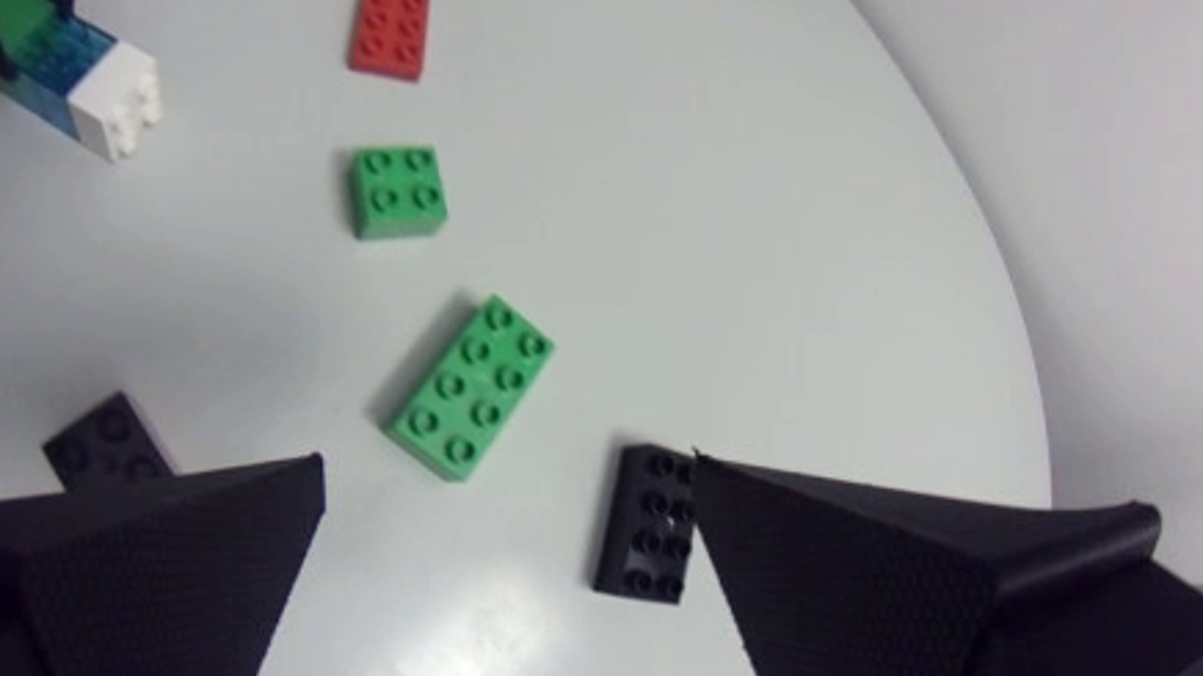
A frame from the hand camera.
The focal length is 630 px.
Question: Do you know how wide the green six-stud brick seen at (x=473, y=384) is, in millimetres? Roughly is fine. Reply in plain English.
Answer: Maybe 31 millimeters.

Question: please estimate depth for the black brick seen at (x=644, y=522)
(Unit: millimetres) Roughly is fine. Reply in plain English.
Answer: Somewhere near 232 millimeters.

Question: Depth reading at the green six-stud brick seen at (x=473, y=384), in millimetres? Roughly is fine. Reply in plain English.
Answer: About 218 millimeters.

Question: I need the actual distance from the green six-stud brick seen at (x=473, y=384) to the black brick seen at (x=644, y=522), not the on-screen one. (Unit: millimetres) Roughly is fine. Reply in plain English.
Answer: About 88 millimeters.

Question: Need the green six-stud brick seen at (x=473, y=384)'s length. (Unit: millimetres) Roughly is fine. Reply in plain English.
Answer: Around 64 millimeters long.

